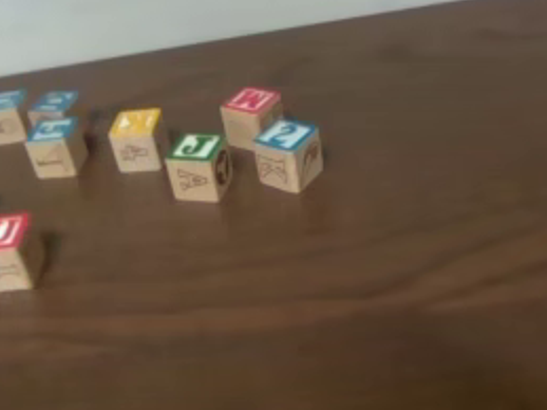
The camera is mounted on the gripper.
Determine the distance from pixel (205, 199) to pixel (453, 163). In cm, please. 14.8 centimeters
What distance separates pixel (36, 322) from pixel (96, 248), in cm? 5.8 centimeters
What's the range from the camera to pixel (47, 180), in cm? 46.1 centimeters
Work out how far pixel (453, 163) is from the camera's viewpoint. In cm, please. 41.3 centimeters
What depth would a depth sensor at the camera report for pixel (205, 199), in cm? 41.6 centimeters
